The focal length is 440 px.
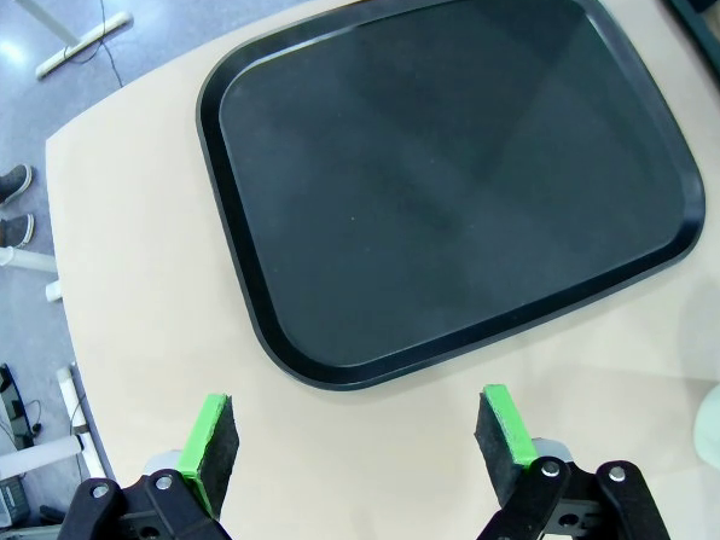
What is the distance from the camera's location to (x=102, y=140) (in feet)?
1.040

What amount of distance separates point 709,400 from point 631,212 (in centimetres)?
16.2

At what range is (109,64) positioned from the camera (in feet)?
4.470

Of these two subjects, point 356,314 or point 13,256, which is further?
point 13,256

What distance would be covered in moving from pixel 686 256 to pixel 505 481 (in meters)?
0.258

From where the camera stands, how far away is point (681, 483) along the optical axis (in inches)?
9.59

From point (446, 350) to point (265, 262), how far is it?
131mm

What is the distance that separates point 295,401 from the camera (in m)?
0.278

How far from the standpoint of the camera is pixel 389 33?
301mm

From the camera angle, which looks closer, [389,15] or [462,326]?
[462,326]

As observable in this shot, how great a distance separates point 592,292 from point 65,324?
4.925 feet

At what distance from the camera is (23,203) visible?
131.5 cm

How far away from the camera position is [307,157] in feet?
0.964

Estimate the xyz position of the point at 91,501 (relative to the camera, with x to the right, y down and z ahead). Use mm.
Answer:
(-61, 53, 76)

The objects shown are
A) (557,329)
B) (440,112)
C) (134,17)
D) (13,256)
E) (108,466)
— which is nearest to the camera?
(557,329)

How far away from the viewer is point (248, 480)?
274 mm

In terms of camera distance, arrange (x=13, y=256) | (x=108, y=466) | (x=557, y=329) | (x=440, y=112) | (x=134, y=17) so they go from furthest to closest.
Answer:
(x=134, y=17)
(x=108, y=466)
(x=13, y=256)
(x=440, y=112)
(x=557, y=329)

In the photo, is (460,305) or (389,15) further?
(389,15)

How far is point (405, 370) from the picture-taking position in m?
0.263

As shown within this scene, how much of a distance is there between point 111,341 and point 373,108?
0.854 feet

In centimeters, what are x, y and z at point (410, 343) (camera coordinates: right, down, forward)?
(3.2, 4.7, 27.3)

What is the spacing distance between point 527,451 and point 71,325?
1.118ft

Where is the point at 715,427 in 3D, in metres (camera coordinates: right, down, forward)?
(0.282, 0.122, 0.246)
